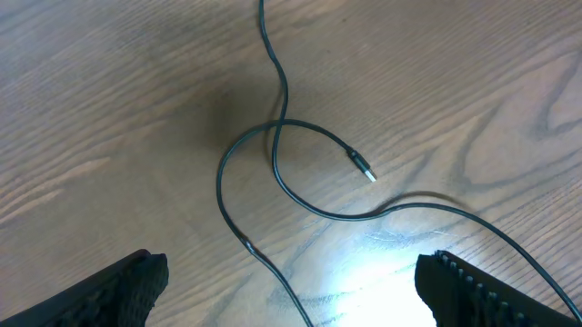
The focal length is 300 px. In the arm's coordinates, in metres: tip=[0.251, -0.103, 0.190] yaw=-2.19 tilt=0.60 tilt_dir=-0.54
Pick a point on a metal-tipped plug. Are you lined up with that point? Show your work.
Metal-tipped plug: pixel (358, 160)
Spot straight below the gripper: (303, 226)
Gap right in the picture: about 0.055 m
Gap up in the picture: about 0.065 m
Picture right, in the arm's axes = (cos(yaw), sin(yaw)) = (cos(-2.19), sin(-2.19)) = (-0.580, -0.814)
Picture up, in the arm's axes = (-sin(yaw), cos(yaw)) = (0.814, -0.580)
Move = gap right * picture right + gap up * picture up = 0.055 * (-0.580, -0.814) + 0.065 * (0.814, -0.580) = (0.021, -0.082) m
New position = tip + move = (0.251, -0.103) + (0.021, -0.082) = (0.272, -0.185) m
Length of the move = sqrt(0.021^2 + (-0.082)^2) = 0.085 m
Lined up (within 0.02 m)? 0.085 >= 0.02, so no
